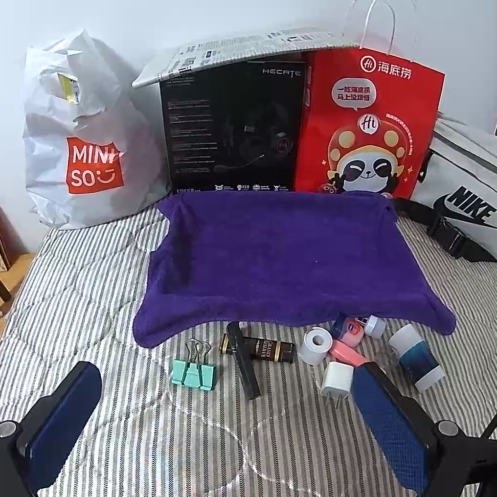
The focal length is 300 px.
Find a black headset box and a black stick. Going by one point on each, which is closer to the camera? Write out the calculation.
Black headset box: pixel (233, 129), depth ≈ 41.3 cm
Black stick: pixel (245, 369), depth ≈ 27.9 cm
Comparison: 27.9 < 41.3
Answer: black stick
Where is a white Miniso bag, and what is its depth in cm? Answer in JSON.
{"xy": [81, 144], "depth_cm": 34.8}
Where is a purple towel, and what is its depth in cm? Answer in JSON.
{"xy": [282, 261], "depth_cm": 39.5}
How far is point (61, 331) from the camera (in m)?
0.331
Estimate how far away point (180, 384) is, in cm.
28.8
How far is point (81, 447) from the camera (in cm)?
23.8
